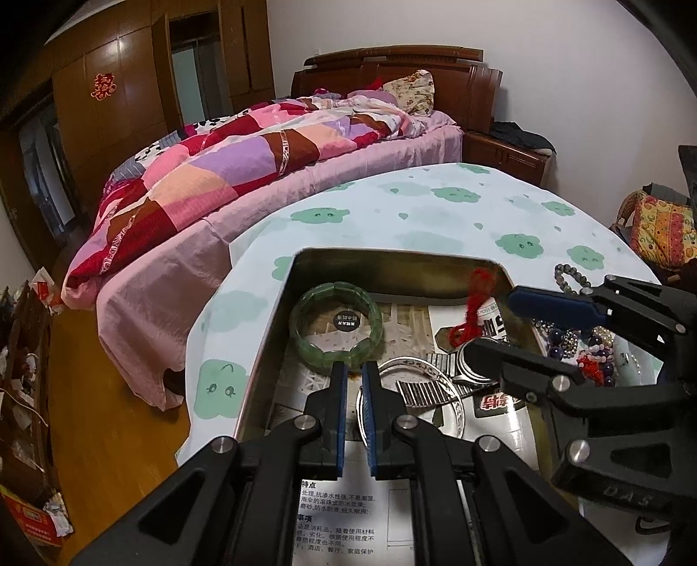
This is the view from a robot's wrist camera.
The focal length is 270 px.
What's the length of the vector from the point at (287, 455) to the point at (497, 371), in centimeters? Answer: About 8.8 cm.
Has the point at (491, 312) got more than 10 cm of space between it and the camera? Write 1 for yes and 0 for no. Answer: 1
What distance is the point at (497, 371) from the camera at, in centimeters? Answer: About 9.9 cm.
The point at (287, 455) — depth, in centimeters? Answer: About 6.4 cm.
